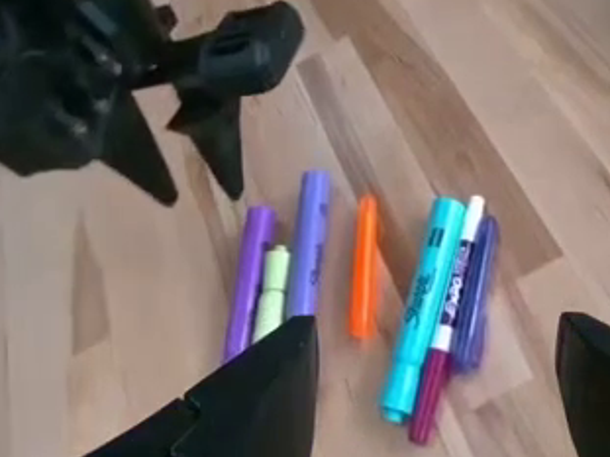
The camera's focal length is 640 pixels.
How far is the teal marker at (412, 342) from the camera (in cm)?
33.7
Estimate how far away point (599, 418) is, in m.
0.09
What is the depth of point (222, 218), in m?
0.42
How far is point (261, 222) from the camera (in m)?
0.39
